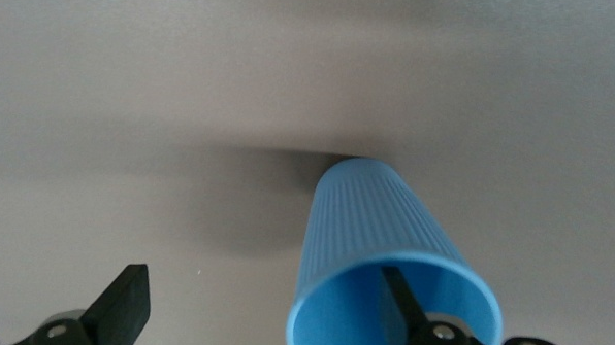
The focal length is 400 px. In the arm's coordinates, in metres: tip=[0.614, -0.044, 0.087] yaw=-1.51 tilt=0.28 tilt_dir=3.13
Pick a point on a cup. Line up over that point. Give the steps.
Cup: at (379, 228)
Where the gripper would land: (273, 188)
Error right in the image ≈ 0.046 m
Error up in the image ≈ 0.030 m, ignoring height (the point only appears below the landing spot because of the viewpoint)
Image right, in the arm's axes = (cos(yaw), sin(yaw)) = (cos(-1.51), sin(-1.51)) = (0.061, -0.998)
Image up, in the arm's axes = (-sin(yaw), cos(yaw)) = (0.998, 0.061)
Move = error right × image right + error up × image up = 0.046 × (0.061, -0.998) + 0.030 × (0.998, 0.061) = (0.033, -0.044) m
Goal = tip + move = (0.614, -0.044) + (0.033, -0.044) = (0.647, -0.088) m
Distance to move = √(0.033² + (-0.044)²) = 0.055 m
Lined up to begin with (within 0.02 m)? 0.055 ≥ 0.02, so no
